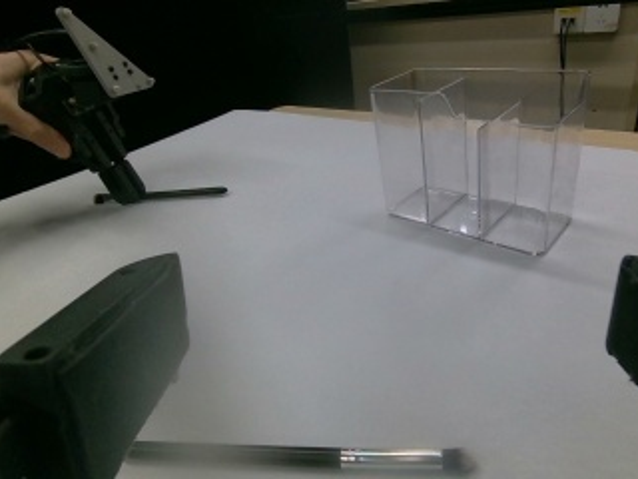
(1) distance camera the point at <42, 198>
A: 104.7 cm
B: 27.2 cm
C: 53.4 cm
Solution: C
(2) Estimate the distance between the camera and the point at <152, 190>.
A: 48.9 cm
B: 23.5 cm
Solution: A
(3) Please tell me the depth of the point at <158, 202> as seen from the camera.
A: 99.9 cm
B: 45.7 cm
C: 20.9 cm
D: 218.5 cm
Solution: B
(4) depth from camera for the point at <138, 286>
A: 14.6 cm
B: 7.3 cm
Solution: B
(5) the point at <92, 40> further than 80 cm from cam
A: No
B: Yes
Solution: A
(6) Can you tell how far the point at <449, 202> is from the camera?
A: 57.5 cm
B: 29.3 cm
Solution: B
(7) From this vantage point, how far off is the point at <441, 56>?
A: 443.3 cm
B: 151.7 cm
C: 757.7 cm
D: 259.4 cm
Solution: B
